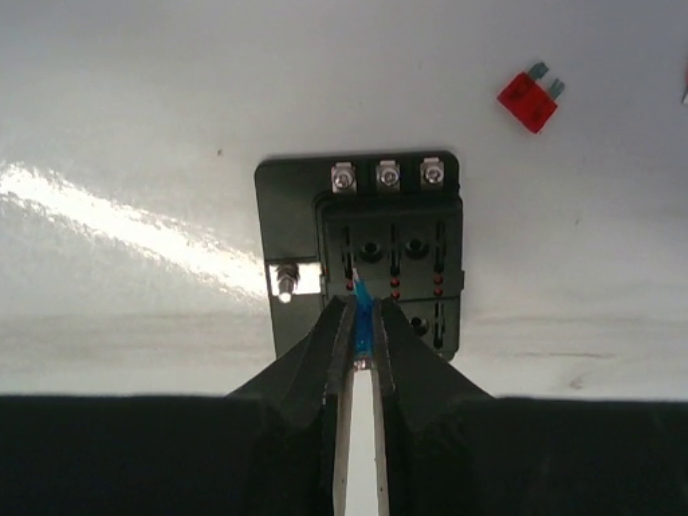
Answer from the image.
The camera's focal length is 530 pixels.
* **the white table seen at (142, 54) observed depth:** 17 cm
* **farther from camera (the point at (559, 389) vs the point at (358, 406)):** the point at (559, 389)
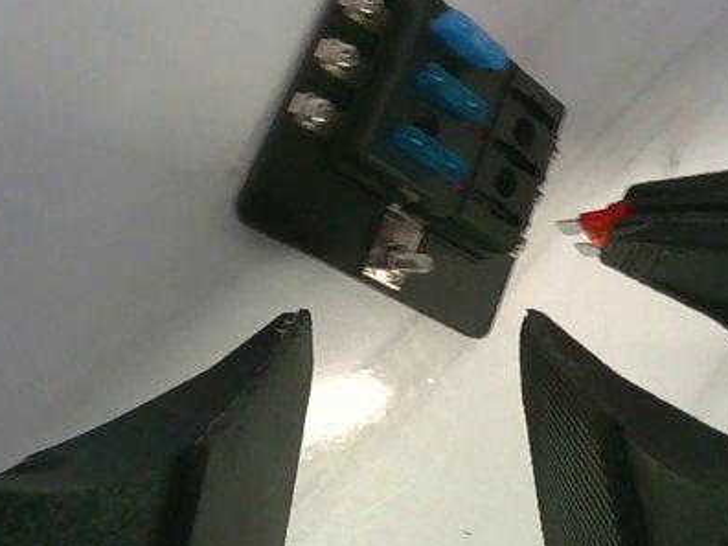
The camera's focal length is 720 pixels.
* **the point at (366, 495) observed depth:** 20 cm
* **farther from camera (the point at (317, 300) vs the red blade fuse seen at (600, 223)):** the point at (317, 300)
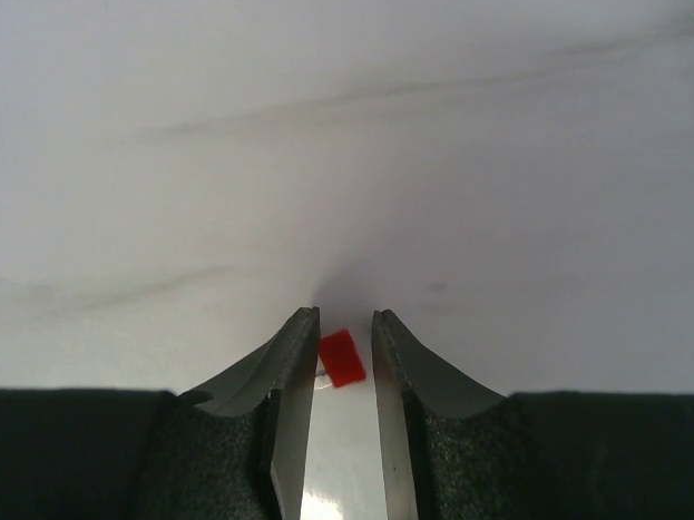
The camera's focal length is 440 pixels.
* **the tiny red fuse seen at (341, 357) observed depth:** 15 cm
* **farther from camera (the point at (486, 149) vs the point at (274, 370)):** the point at (486, 149)
